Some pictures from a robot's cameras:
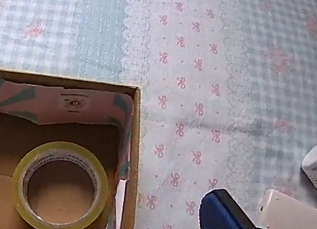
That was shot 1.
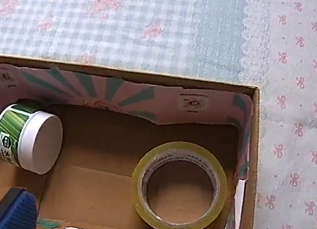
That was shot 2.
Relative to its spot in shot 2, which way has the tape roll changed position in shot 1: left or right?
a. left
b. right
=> a
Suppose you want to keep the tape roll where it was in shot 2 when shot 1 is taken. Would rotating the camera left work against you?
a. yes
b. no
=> b
